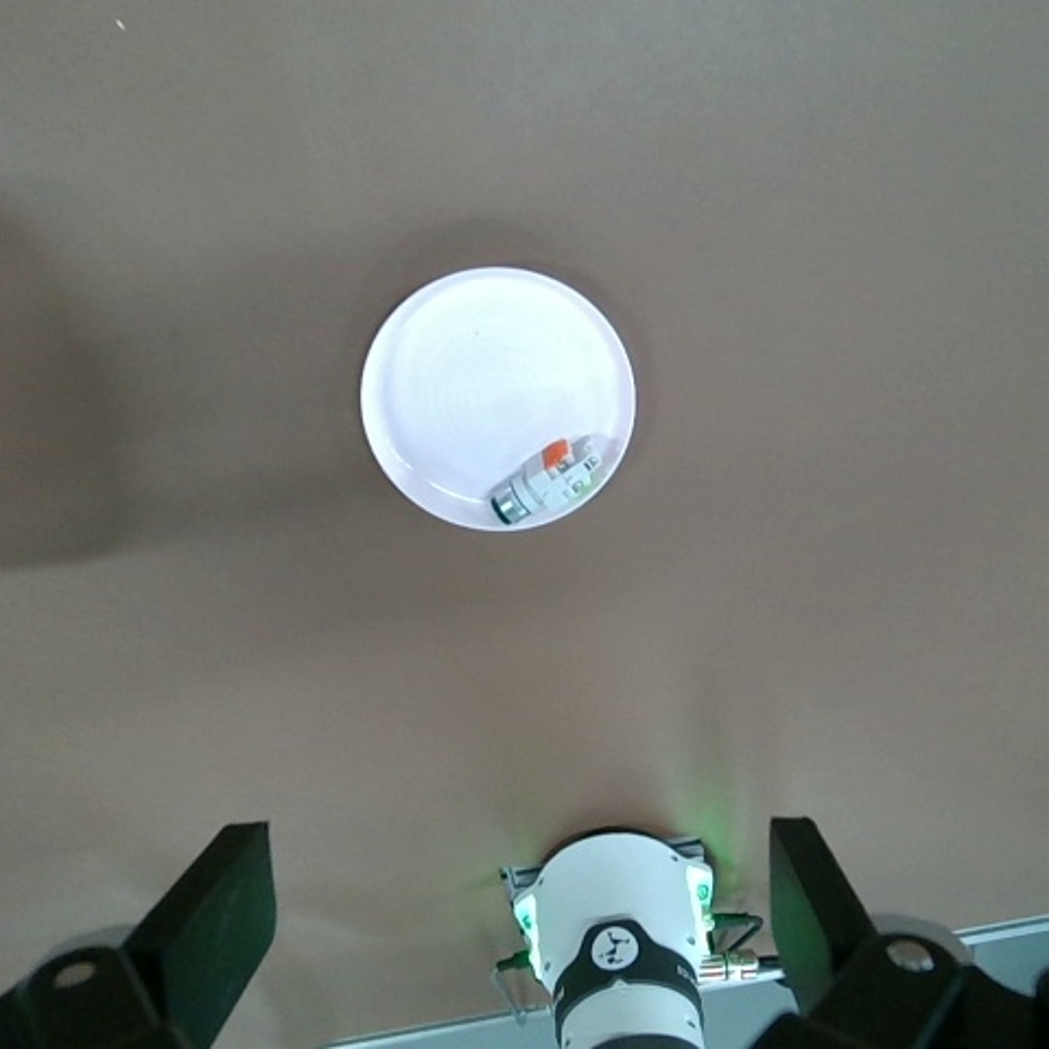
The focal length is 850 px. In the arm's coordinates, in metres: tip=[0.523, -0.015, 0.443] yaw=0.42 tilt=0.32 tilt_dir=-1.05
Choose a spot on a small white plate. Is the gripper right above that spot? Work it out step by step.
Small white plate: at (497, 361)
Going straight down, the gripper lands at: (530, 336)
Error right in the picture ≈ -0.023 m
Error up in the picture ≈ -0.016 m
Picture right, in the arm's axes = (cos(yaw), sin(yaw)) = (cos(0.42), sin(0.42)) = (0.913, 0.408)
Picture up, in the arm's axes = (-sin(yaw), cos(yaw)) = (-0.408, 0.913)
Move = error right × picture right + error up × picture up = -0.023 × (0.913, 0.408) + (-0.016) × (-0.408, 0.913) = (-0.014, -0.024) m
Target = tip + move = (0.523, -0.015) + (-0.014, -0.024) = (0.509, -0.039) m
Distance to move = √((-0.014)² + (-0.024)²) = 0.028 m
Lined up (within 0.02 m)? 0.028 ≥ 0.02, so no
